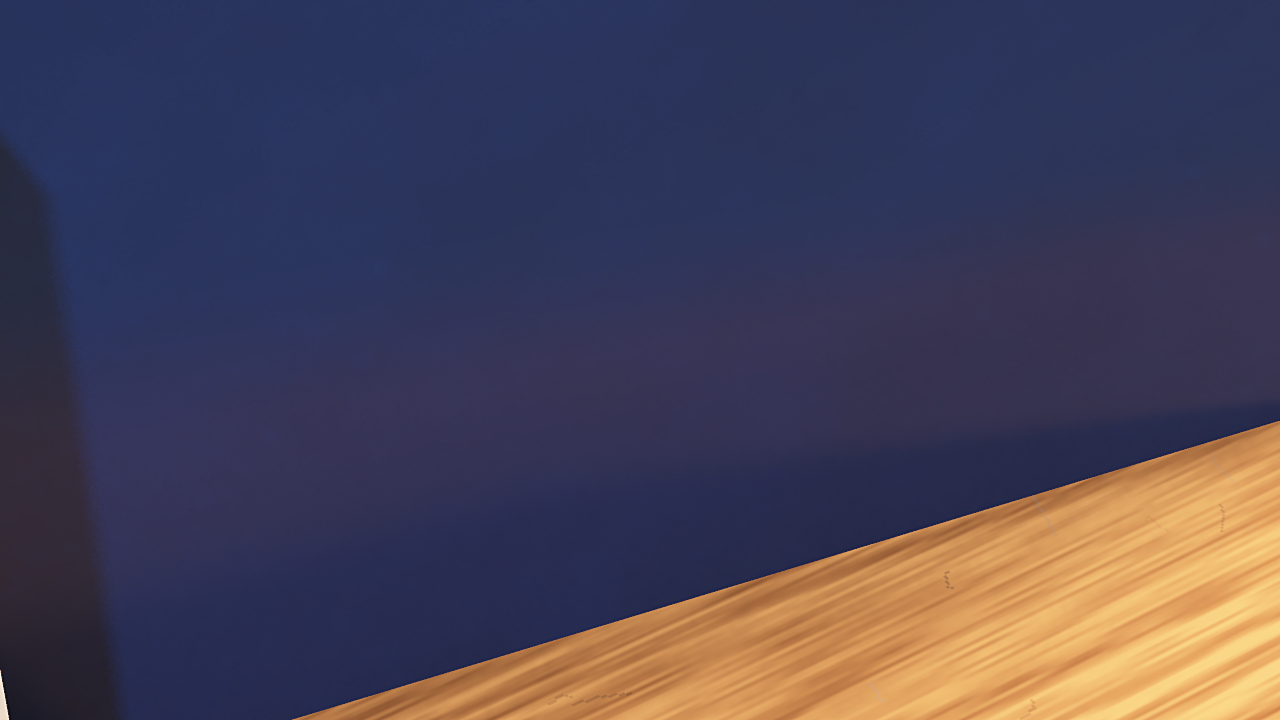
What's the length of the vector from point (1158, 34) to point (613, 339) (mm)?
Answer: Approximately 122mm.
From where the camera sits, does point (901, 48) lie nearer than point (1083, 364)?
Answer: Yes.
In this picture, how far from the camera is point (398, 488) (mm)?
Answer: Approximately 578mm.
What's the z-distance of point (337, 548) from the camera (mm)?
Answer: Approximately 583mm.
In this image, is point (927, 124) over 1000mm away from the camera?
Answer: No.
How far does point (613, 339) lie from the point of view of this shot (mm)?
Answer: Approximately 575mm.
